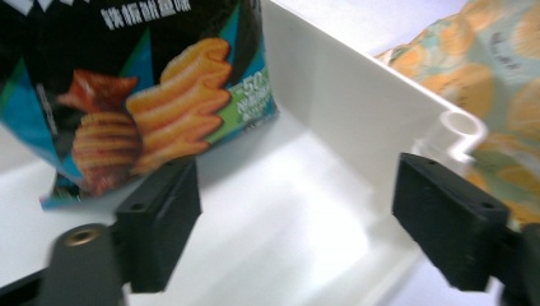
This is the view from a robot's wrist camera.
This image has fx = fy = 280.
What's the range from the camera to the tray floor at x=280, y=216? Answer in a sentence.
From the viewpoint of this photo, the tray floor at x=280, y=216 is 7.2 in away.
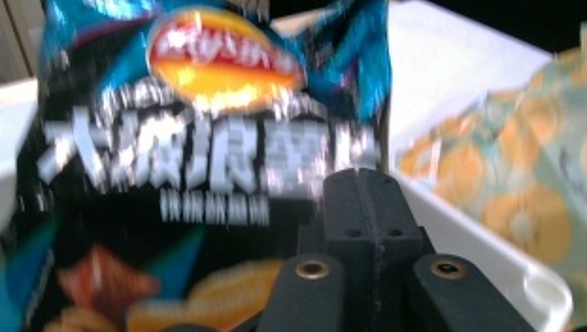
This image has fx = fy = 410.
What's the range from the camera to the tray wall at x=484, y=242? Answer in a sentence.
From the viewpoint of this photo, the tray wall at x=484, y=242 is 6.8 in away.
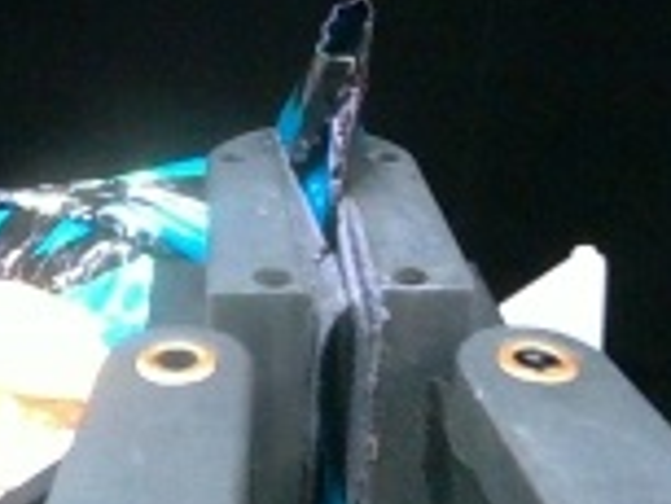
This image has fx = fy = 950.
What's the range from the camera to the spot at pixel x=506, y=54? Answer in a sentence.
From the viewpoint of this photo, the spot at pixel x=506, y=54 is 46.1 in away.
